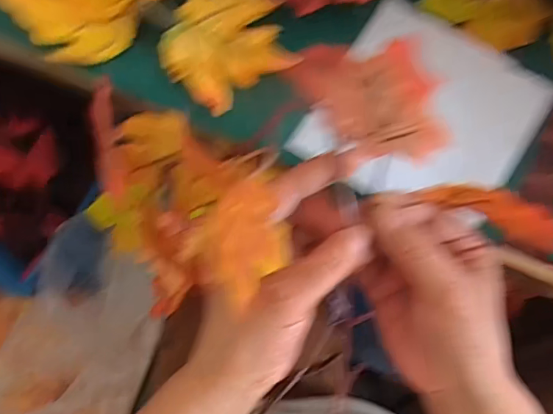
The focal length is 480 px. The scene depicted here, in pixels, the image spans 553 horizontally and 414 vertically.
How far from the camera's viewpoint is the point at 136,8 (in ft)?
1.16

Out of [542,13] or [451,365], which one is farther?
[542,13]

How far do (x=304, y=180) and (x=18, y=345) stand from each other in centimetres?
60.6

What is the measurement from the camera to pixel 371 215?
0.834 ft

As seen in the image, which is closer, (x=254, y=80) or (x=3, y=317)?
(x=254, y=80)

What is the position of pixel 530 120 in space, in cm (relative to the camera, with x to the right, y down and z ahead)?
(17.9, -6.1, 34.0)

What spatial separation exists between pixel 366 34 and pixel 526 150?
14.3 cm

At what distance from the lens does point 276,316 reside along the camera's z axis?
232 millimetres

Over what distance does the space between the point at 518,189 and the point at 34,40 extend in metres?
0.36

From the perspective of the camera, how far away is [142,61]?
1.204ft

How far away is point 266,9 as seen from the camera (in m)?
0.36

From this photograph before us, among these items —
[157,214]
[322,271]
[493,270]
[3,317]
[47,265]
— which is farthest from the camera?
[3,317]

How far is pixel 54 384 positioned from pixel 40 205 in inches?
11.70

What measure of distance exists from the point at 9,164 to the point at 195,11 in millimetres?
620

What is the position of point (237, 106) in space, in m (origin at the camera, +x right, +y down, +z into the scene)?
(-0.029, -0.073, 0.352)

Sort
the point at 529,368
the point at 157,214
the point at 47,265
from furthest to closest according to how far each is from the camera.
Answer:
the point at 47,265, the point at 529,368, the point at 157,214

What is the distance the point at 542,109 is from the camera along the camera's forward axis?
0.34 meters

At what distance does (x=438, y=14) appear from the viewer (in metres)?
0.37

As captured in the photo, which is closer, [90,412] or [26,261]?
[90,412]

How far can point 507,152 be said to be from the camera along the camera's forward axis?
33.9 centimetres

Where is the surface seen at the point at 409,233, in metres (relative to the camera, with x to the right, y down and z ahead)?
(0.070, 0.014, 0.252)

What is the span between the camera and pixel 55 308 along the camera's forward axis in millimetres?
664

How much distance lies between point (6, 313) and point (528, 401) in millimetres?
771
